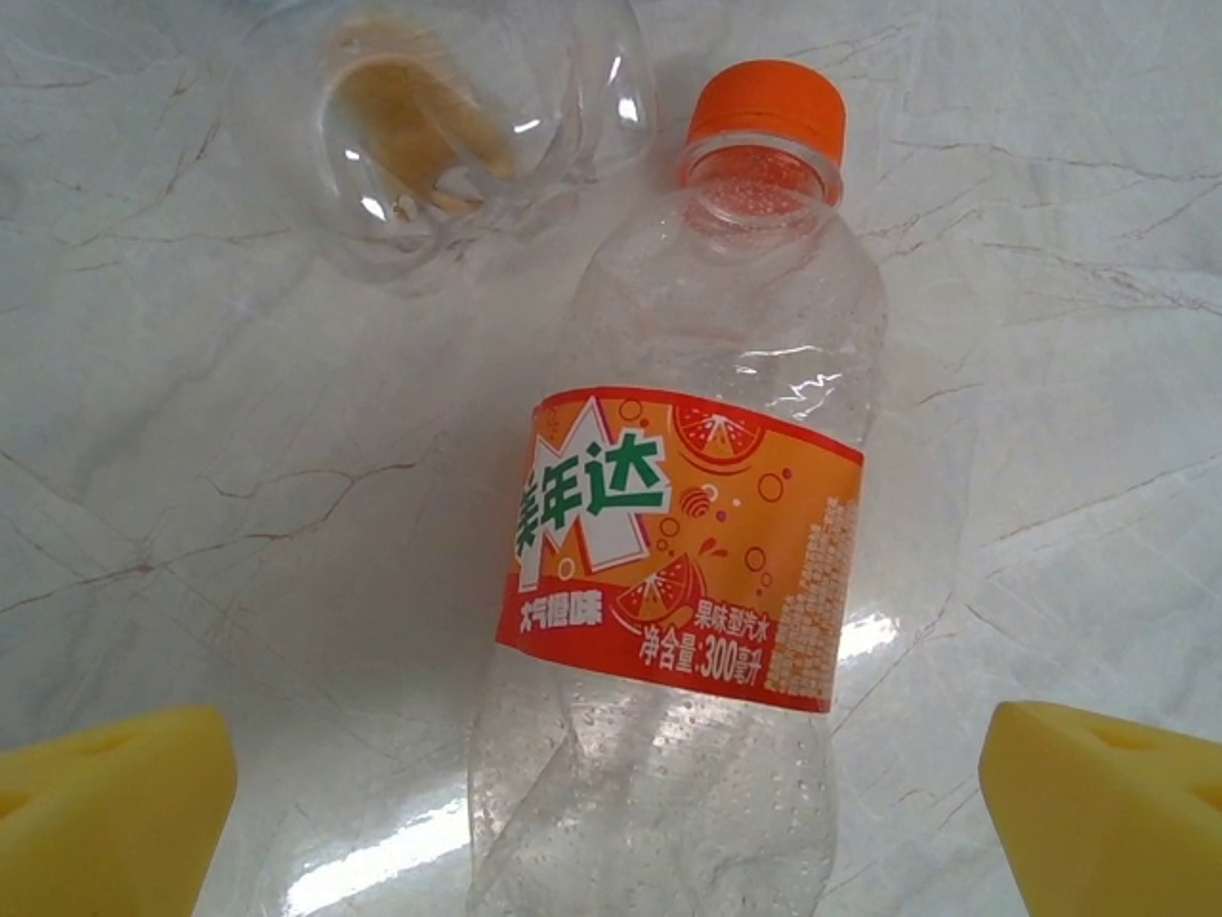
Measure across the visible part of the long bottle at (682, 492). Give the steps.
Real size ≈ 5.4 cm
Opposite edges: (523, 477), (856, 509)
Size in pixels = √((856 - 523)² + (509 - 477)²) = 335 px
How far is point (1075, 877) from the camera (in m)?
0.08
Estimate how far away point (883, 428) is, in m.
0.17
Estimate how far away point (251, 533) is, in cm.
14.0
